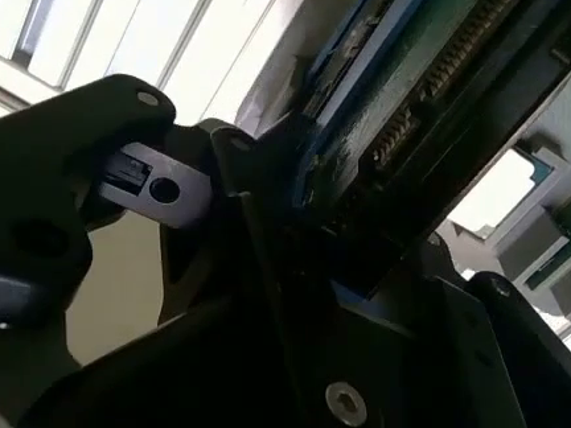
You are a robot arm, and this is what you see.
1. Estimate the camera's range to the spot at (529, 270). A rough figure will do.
252 mm
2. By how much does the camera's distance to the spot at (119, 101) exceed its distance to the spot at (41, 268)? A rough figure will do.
36 mm
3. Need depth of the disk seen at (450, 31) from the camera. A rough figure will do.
94 mm
